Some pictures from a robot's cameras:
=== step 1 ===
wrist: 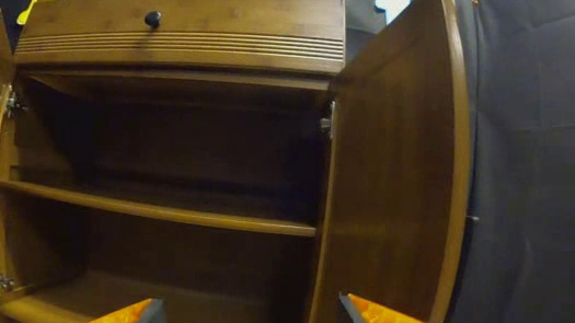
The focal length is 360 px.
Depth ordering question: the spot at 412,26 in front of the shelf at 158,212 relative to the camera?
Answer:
Yes
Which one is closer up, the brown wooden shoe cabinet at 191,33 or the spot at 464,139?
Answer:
spot at 464,139
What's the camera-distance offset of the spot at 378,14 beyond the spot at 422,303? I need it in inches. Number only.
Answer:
37.6
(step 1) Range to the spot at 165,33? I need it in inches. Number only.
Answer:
18.7
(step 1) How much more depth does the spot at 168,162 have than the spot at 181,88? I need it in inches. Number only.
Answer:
9.9
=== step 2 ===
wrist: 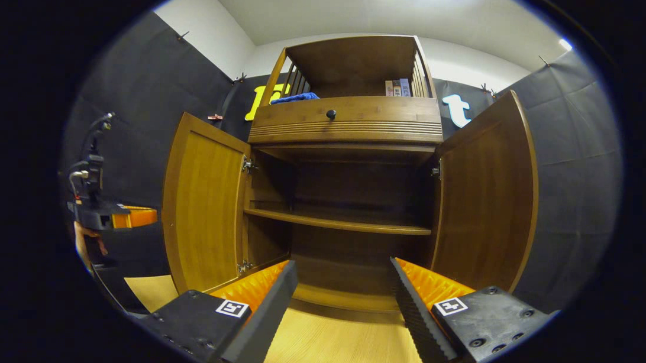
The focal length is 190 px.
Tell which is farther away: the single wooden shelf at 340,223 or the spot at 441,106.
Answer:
spot at 441,106
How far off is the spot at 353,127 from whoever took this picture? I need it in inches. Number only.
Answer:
18.3
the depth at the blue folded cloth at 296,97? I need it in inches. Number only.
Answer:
23.2
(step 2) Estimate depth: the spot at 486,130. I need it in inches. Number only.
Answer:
7.6
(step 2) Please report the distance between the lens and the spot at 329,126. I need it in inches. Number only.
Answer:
19.1
